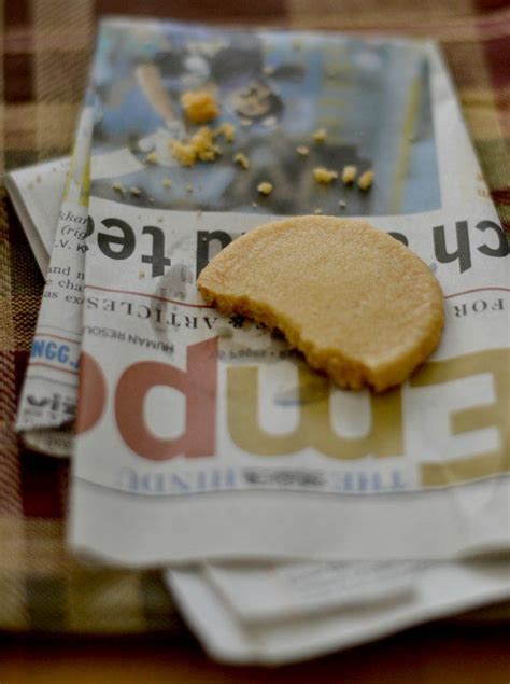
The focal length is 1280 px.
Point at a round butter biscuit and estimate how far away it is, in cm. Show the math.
Position in the image: (333, 295)
Endpoints: (218, 254), (440, 334)
Size in pixels = sqrt((440 - 218)^2 + (334 - 254)^2) = 236 px
Real size ≈ 5.9 cm
Distance from the camera = focal length * real size / size in pixels = 1280 * 5.9 / 236 = 32.0 cm
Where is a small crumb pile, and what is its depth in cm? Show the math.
Position in the image: (196, 148)
Endpoints: (172, 154), (215, 144)
Size in pixels = sqrt((215 - 172)^2 + (154 - 144)^2) = 44 px
Real size ≈ 1.3 cm
Distance from the camera = focal length * real size / size in pixels = 1280 * 1.3 / 44 = 37.8 cm
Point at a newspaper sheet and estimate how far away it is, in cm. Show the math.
Position in the image: (241, 382)
Endpoints: (258, 33), (301, 555)
Size in pixels = sqrt((301 - 258)^2 + (555 - 33)^2) = 524 px
Real size ≈ 13.0 cm
Distance from the camera = focal length * real size / size in pixels = 1280 * 13.0 / 524 = 31.8 cm
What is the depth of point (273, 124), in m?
0.376
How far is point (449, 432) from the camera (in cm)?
30.5
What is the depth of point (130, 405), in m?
0.307
